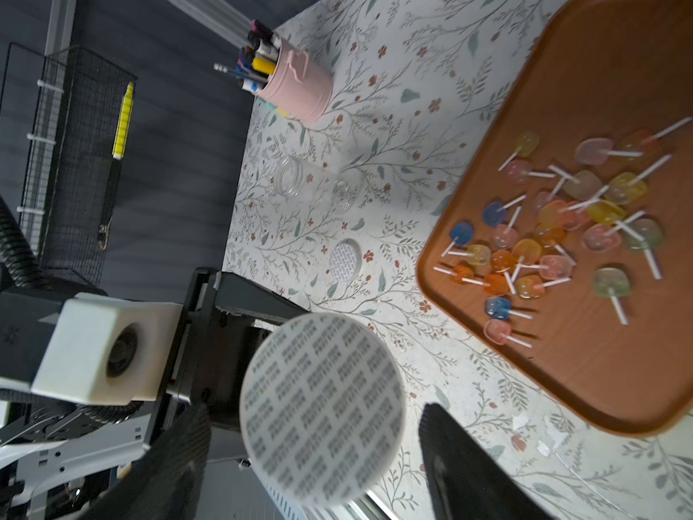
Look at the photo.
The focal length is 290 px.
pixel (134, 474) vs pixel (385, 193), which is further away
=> pixel (385, 193)
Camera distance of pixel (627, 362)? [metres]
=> 0.25
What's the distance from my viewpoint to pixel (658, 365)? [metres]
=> 0.24
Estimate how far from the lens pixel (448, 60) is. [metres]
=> 0.37
